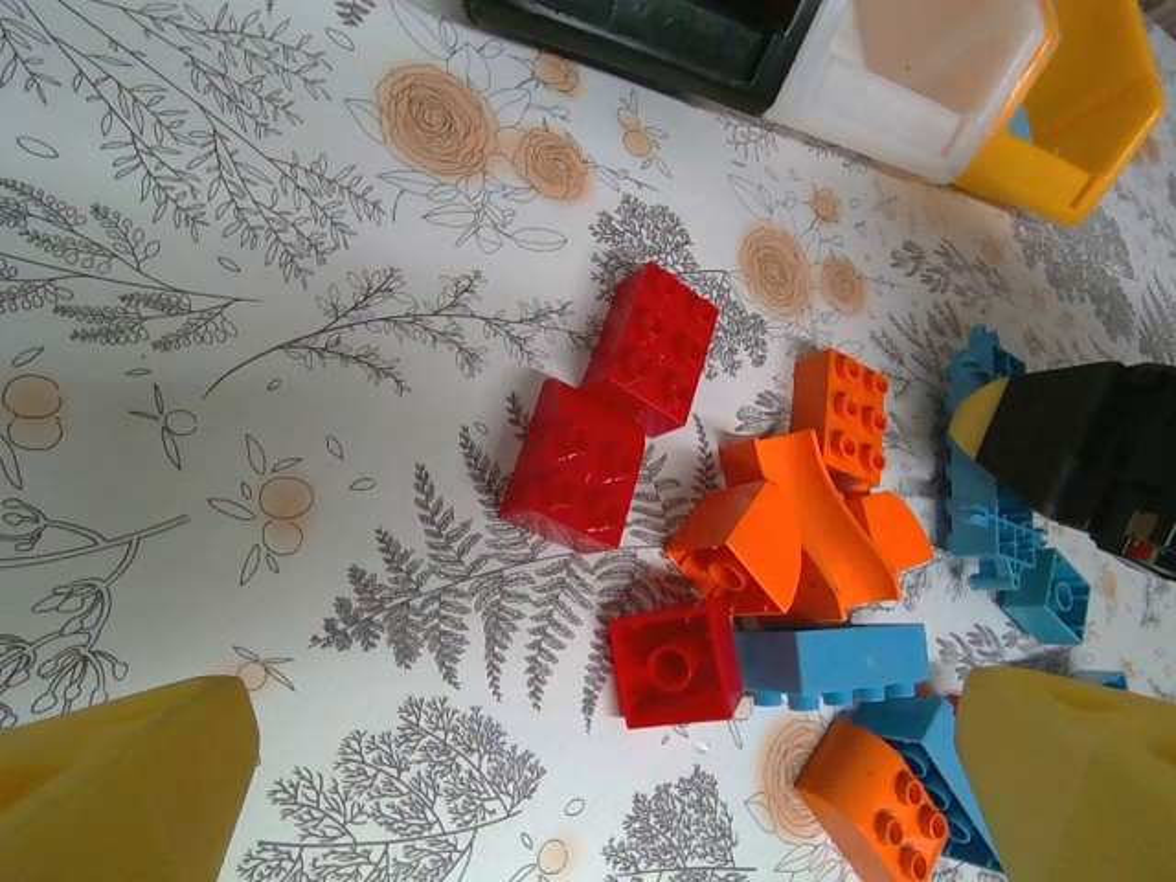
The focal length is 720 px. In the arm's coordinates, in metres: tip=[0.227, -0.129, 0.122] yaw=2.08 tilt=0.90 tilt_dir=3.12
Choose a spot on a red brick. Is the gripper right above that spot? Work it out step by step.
Red brick: pixel (673, 666)
Where the gripper would land: (378, 681)
Error right in the picture ≈ 0.083 m
Error up in the picture ≈ 0.002 m
Picture right, in the arm's axes = (cos(yaw), sin(yaw)) = (cos(2.08), sin(2.08)) = (-0.487, 0.873)
Picture up, in the arm's axes = (-sin(yaw), cos(yaw)) = (-0.873, -0.487)
Move = error right × picture right + error up × picture up = 0.083 × (-0.487, 0.873) + 0.002 × (-0.873, -0.487) = (-0.042, 0.071) m
Target = tip + move = (0.227, -0.129) + (-0.042, 0.071) = (0.185, -0.058) m
Length of the move = √((-0.042)² + 0.071²) = 0.082 m
Lined up (within 0.02 m)? 0.082 ≥ 0.02, so no
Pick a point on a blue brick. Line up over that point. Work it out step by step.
Blue brick: pixel (835, 662)
Where the gripper would land: (378, 681)
Error right in the picture ≈ 0.134 m
Error up in the picture ≈ 0.002 m
Picture right, in the arm's axes = (cos(yaw), sin(yaw)) = (cos(2.08), sin(2.08)) = (-0.487, 0.873)
Picture up, in the arm's axes = (-sin(yaw), cos(yaw)) = (-0.873, -0.487)
Move = error right × picture right + error up × picture up = 0.134 × (-0.487, 0.873) + 0.002 × (-0.873, -0.487) = (-0.067, 0.116) m
Target = tip + move = (0.227, -0.129) + (-0.067, 0.116) = (0.160, -0.013) m
Length of the move = √((-0.067)² + 0.116²) = 0.134 m
Already lined up (within 0.02 m)? 0.134 ≥ 0.02, so no
